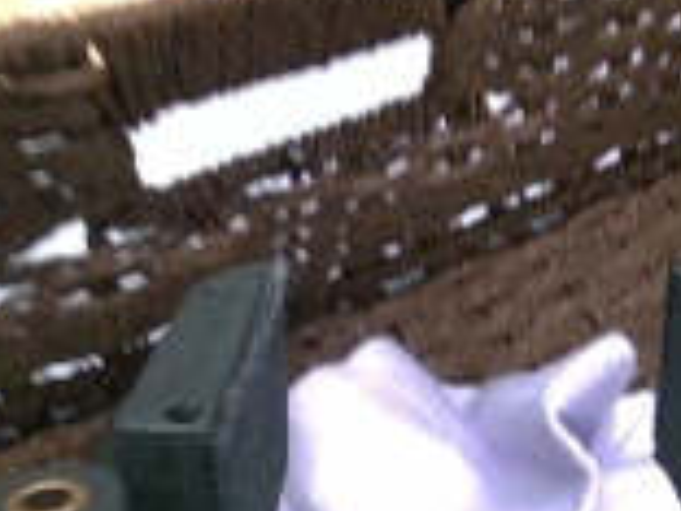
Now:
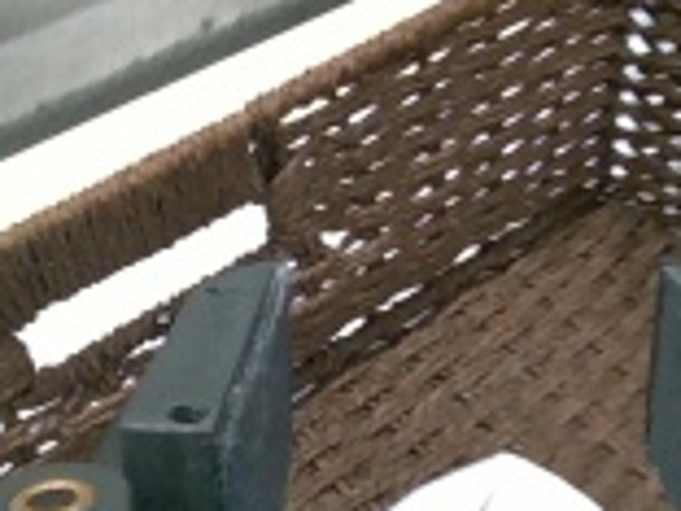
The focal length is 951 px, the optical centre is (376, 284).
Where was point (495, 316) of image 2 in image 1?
[636, 233]
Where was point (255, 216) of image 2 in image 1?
[422, 53]
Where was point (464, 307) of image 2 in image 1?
[602, 218]
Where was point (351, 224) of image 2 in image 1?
[517, 90]
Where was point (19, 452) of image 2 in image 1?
[100, 281]
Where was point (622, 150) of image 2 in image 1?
out of view
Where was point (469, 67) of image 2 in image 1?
out of view
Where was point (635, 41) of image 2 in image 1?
out of view
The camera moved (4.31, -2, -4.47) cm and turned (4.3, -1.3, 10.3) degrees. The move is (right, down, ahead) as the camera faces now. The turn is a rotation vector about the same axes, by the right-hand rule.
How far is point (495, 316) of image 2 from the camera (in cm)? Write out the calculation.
Match in image 1: (636, 233)
Lens distortion: small
With the camera's turn undone = (636, 233) rotated by (-4.3, 1.3, -10.3) degrees = (651, 256)
Disparity in x = 651 - 495 = 156 px
Pixels from centre = 651 - 376 = 275 px
Depth = (focal length * move right - pixels from centre * move ahead) / disparity = (951 * 4.31 - 275 * (-4.47)) / 156 = (4098.81 - (-1229.25)) / 156 = 5328.06 / 156 = 34.2 cm
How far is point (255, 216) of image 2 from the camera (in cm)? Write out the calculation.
Match in image 1: (422, 53)
Lens distortion: small
With the camera's turn undone = (422, 53) rotated by (-4.3, 1.3, -10.3) degrees = (408, 121)
Disparity in x = 408 - 255 = 153 px
Pixels from centre = 408 - 376 = 32 px
Depth = (focal length * move right - pixels from centre * move ahead) / disparity = (951 * 4.31 - 32 * (-4.47)) / 153 = (4098.81 - (-143.04)) / 153 = 4241.85 / 153 = 27.7 cm
